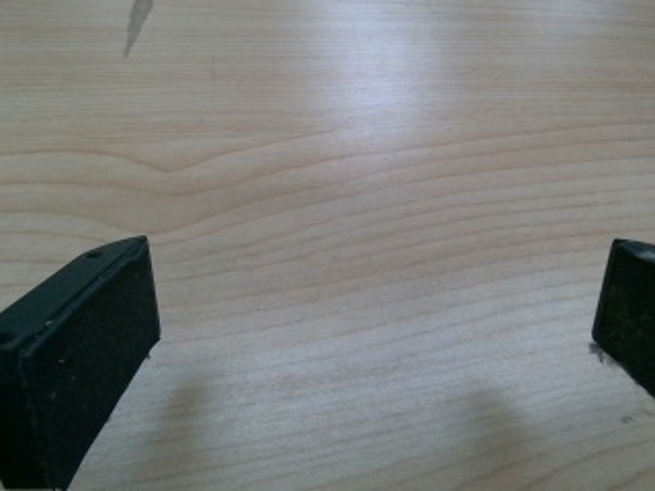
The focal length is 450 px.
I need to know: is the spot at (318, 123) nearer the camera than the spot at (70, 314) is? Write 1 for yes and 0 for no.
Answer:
0
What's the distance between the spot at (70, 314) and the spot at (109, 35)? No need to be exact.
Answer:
Approximately 6 inches.
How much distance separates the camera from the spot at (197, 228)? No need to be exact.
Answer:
Approximately 5 inches.
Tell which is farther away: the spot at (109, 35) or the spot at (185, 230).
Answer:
The spot at (109, 35).
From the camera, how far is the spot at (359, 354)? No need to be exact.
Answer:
Approximately 4 inches.
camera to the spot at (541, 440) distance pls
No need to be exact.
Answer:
Approximately 4 inches.
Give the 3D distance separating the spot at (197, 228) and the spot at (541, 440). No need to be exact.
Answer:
Approximately 4 inches.
